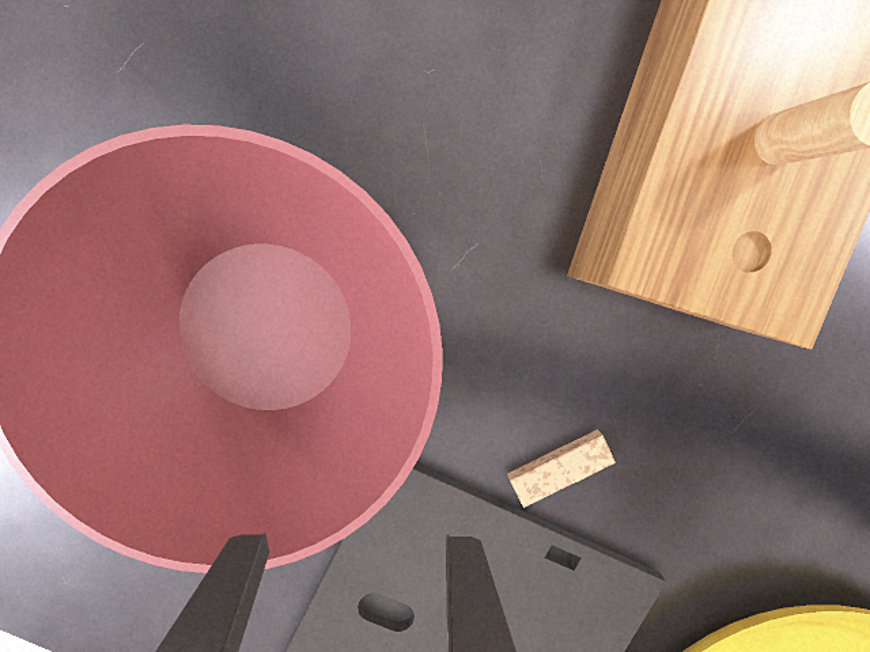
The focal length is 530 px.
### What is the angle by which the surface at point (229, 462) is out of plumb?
31°

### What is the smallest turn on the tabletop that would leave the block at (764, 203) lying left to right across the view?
73°

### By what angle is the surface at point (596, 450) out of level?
1°

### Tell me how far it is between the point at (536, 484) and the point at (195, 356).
21cm

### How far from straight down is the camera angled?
10°

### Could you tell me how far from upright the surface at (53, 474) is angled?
9°

